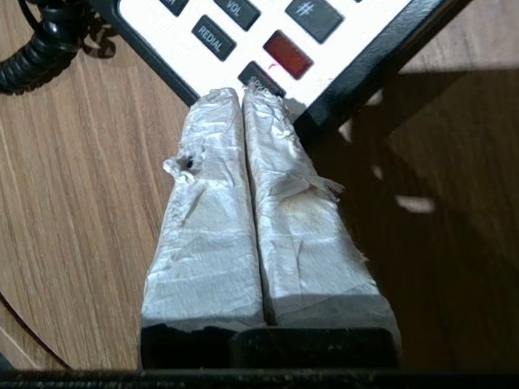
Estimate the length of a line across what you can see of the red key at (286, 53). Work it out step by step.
Real size ≈ 1.5 cm
Endpoints: (270, 38), (306, 72)
Size in pixels = √((306 − 270)² + (72 − 38)²) = 50 px
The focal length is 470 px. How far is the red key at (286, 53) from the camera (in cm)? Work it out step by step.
Distance = focal length × real size / size in pixels = 470 × 1.5 / 50 = 14.1 cm
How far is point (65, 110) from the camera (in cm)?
21.4
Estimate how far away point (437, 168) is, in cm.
15.9
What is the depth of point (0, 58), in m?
0.234
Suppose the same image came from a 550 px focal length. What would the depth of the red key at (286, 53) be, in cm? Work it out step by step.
Distance = focal length × real size / size in pixels = 550 × 1.5 / 50 = 16.5 cm
